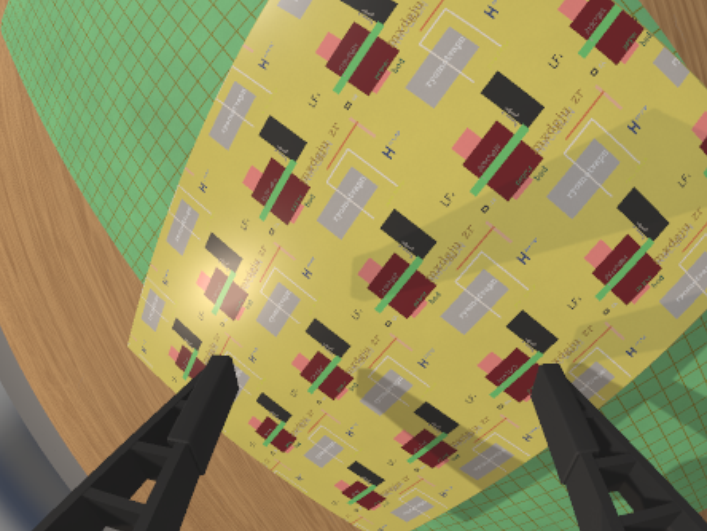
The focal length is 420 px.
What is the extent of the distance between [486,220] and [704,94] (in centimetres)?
8.1

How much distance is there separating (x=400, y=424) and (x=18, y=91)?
15.16 inches

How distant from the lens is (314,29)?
120mm

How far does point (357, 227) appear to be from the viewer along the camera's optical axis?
0.456 ft

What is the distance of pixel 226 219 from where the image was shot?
6.16 inches

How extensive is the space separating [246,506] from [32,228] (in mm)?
314

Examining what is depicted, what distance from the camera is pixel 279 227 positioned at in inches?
5.88

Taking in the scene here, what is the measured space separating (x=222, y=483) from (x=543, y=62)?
1.247 ft

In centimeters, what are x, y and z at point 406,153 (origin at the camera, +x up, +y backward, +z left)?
(3.4, -12.5, -1.6)

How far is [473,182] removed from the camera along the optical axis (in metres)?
0.121

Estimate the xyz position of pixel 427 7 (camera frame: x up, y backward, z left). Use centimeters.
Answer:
(7.6, -10.6, -2.0)

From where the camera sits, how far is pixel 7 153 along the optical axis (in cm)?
29.0

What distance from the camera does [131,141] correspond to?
226mm

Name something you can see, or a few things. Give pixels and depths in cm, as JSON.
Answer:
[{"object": "box", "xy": [440, 208], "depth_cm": 12.7}]

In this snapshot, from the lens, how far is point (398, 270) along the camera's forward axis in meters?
0.139
